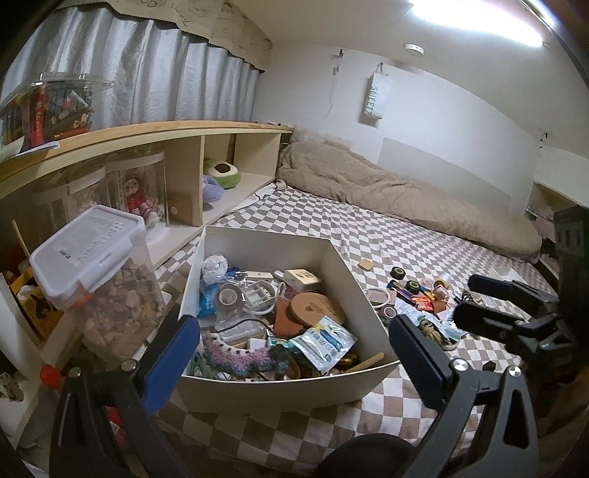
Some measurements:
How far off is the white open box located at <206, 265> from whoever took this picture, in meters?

0.386m or so.

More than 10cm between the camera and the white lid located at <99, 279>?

Yes

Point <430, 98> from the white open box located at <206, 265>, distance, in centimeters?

Close to 157.8cm.

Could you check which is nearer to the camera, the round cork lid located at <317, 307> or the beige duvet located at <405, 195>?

The round cork lid is closest.

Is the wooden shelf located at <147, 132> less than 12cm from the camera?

No

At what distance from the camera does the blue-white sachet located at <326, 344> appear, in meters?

I'd say 0.300m.

